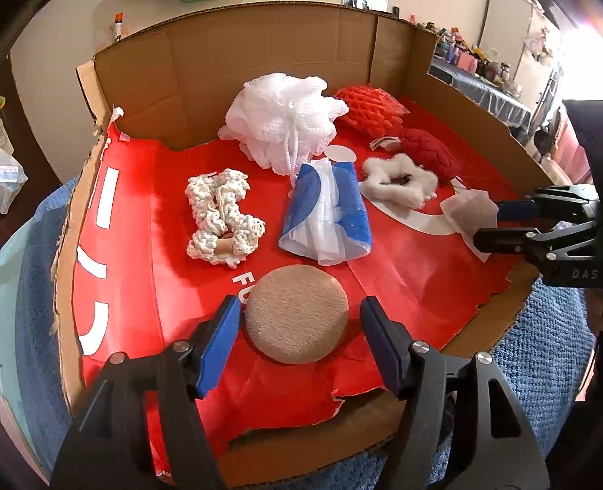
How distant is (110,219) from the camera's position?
11.6cm

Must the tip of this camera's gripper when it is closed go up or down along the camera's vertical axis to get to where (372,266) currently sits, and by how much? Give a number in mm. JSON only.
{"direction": "up", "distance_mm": 19}

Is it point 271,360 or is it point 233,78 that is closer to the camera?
point 271,360

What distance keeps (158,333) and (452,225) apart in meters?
0.220

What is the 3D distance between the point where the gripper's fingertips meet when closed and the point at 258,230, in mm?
47

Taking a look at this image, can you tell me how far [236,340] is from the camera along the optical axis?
113mm

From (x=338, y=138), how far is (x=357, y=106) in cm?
4.1

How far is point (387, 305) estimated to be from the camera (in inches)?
4.94

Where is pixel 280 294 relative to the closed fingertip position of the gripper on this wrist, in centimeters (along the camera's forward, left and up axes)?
(-1.1, 1.0, 0.7)

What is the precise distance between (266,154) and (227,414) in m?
0.171

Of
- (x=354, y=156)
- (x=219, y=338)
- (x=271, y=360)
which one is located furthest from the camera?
(x=354, y=156)

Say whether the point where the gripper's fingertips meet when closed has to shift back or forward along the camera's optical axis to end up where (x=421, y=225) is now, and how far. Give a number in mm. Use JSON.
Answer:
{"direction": "forward", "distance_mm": 31}

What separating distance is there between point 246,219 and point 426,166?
171mm

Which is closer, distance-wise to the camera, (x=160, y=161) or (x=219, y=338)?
(x=219, y=338)

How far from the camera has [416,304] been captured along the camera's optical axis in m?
0.126

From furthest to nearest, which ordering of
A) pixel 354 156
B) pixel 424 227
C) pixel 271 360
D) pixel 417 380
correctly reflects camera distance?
pixel 354 156, pixel 424 227, pixel 271 360, pixel 417 380

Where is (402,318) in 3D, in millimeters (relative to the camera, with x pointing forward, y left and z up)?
(121, -60, -45)

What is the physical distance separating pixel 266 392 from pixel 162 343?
0.058 metres

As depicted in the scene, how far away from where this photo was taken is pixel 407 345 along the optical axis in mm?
76

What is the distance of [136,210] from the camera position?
0.433 feet

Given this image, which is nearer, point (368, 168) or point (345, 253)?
point (345, 253)

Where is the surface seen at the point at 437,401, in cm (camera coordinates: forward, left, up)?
(4.7, -4.0, -4.7)

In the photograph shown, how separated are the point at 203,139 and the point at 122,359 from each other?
213 mm

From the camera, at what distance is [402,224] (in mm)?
161

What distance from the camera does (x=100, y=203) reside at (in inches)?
4.38

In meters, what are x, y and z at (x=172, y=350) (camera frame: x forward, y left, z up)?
(0.071, 0.048, -0.041)

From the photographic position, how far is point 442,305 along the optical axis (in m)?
0.125
